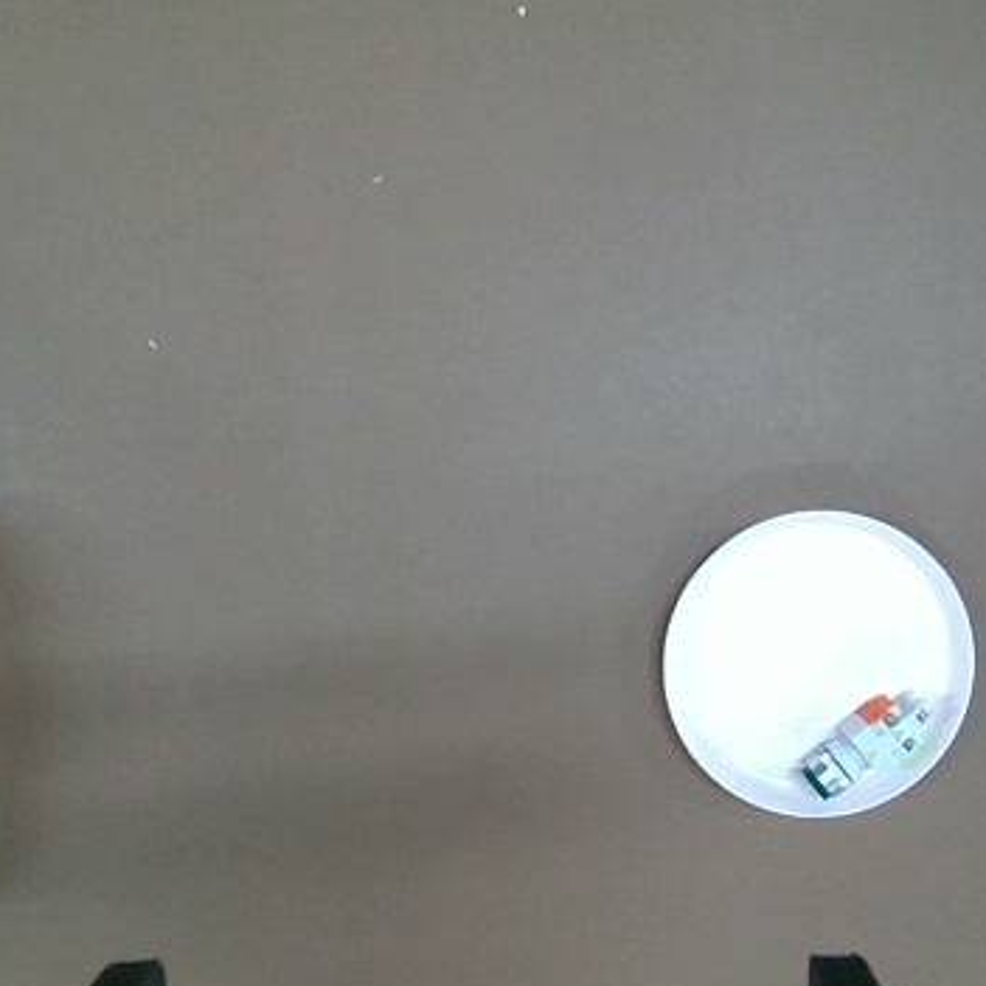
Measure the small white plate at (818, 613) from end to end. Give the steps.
Actual size ≈ 18.4 cm
Opposite edges: (664, 664), (973, 664)
Size in pixels = 973 - 664 = 309 px
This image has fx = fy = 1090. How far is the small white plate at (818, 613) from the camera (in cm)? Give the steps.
Distance from the camera = focal length * actual size / size in pixels = 1090 * 18.4 / 309 = 64.9 cm
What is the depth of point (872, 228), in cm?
63.7
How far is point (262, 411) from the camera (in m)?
0.653
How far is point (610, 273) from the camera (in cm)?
64.3
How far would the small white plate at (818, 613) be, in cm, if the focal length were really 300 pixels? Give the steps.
Distance from the camera = focal length * actual size / size in pixels = 300 * 18.4 / 309 = 17.9 cm
